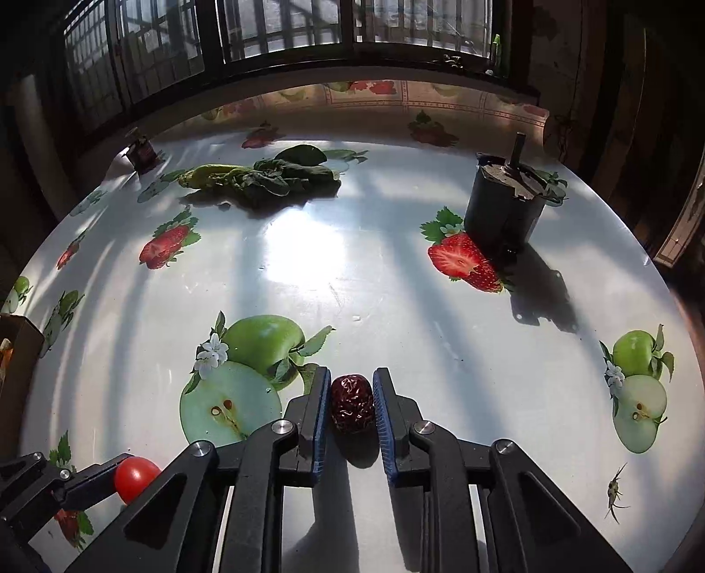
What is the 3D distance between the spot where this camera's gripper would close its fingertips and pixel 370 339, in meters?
0.026

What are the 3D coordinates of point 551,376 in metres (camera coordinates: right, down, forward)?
(0.119, 0.042, 0.122)

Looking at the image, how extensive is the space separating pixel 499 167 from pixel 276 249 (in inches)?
7.13

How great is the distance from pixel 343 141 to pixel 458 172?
0.540 feet

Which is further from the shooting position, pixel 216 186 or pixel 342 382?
pixel 216 186

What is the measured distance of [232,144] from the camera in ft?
1.205

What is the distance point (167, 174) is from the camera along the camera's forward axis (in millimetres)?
332

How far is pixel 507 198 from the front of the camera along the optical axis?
14.7cm

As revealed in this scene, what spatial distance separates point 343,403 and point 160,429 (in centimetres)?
10.7

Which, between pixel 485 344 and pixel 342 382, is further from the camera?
pixel 485 344

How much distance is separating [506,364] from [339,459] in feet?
0.333

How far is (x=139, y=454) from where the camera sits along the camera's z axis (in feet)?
0.333

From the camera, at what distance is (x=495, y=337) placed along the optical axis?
141 mm

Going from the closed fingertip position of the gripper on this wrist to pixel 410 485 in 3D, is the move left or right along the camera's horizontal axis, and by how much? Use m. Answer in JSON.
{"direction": "right", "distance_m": 0.017}

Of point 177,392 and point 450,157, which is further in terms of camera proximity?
point 450,157

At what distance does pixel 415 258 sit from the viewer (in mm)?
181

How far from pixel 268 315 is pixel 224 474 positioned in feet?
0.348

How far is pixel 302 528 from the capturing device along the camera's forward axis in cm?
8.8

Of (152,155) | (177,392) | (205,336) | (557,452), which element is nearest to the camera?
(557,452)

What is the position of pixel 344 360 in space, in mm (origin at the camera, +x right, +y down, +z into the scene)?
(-2, 29, 138)

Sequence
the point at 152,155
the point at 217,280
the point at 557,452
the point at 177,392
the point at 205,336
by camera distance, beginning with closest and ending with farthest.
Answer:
1. the point at 557,452
2. the point at 177,392
3. the point at 205,336
4. the point at 217,280
5. the point at 152,155

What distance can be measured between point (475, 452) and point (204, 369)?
14.0cm

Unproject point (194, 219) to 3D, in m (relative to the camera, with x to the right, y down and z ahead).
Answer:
(-0.153, -0.085, 0.230)

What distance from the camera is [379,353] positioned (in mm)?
140

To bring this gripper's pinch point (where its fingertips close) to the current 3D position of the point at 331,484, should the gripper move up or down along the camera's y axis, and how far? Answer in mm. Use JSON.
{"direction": "down", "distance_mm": 43}

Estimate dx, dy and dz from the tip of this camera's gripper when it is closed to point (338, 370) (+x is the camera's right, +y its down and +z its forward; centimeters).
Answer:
(-0.6, -0.3, 0.6)

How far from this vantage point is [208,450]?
0.209ft
